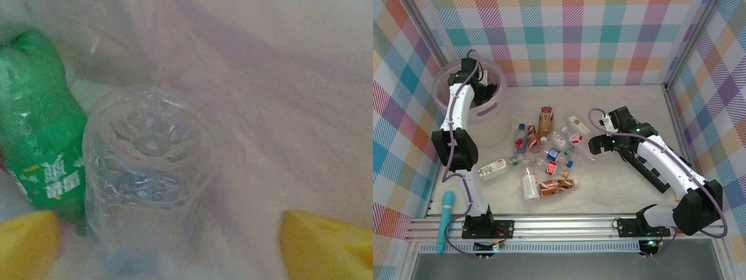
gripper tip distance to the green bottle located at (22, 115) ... 12.3 cm
